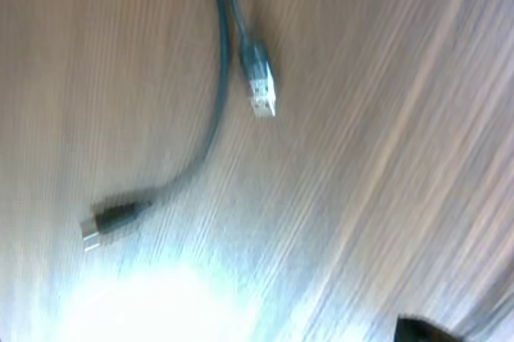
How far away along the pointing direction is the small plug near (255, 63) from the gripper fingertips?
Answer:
Still 5.5 inches.
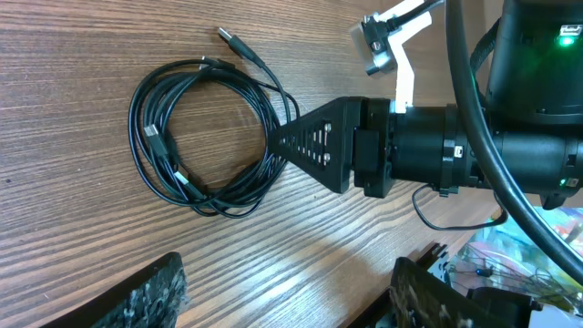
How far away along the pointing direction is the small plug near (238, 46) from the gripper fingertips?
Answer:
Still 8.4 inches.
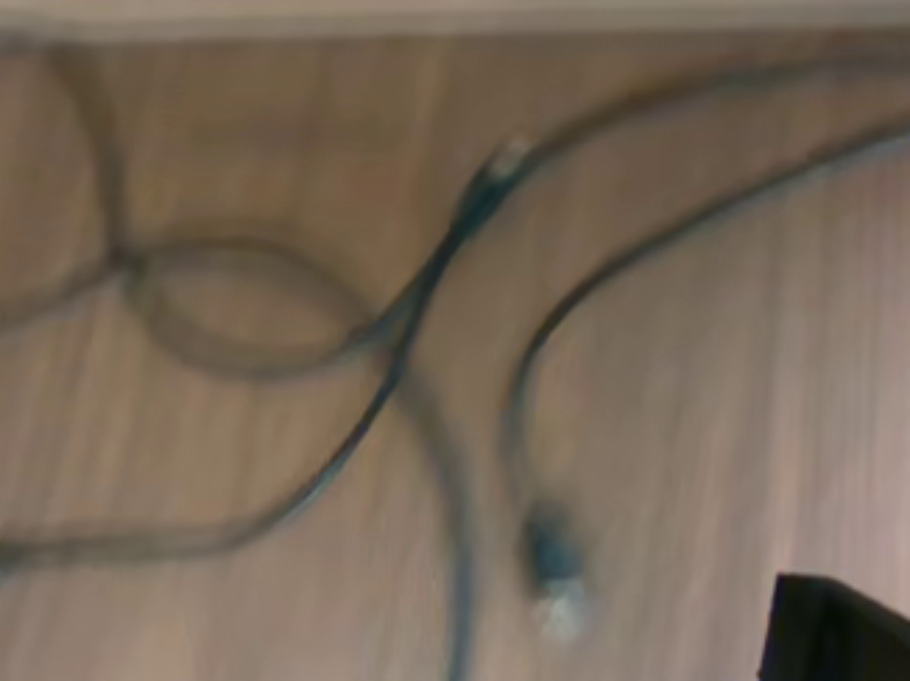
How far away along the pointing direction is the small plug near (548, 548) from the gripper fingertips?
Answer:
Still 5.8 inches.
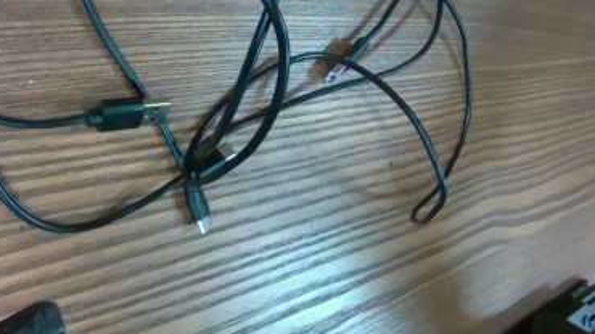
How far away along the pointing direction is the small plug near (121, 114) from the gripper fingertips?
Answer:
Still 5.0 inches.
